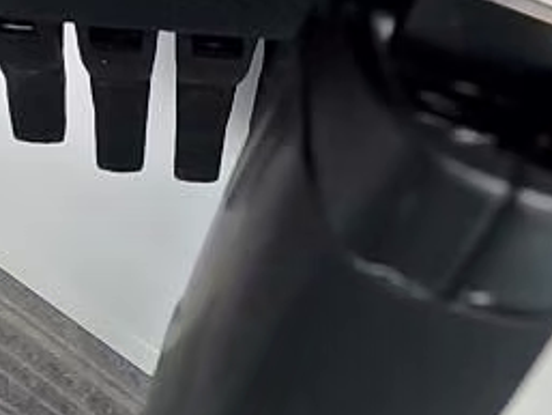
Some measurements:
Next: the surface at (295, 140) or the surface at (52, 373), which is closer to the camera?
The surface at (295, 140)

What's the as-the-crow-flies distance from the surface at (357, 289) to the surface at (52, 373)?
Around 61.9 cm

How do the surface at (1, 368) and the surface at (44, 39) compare, which is closer to the camera?
The surface at (44, 39)

Find how much deeper the surface at (26, 306) is than the surface at (364, 289) in this image.
Around 57.9 cm

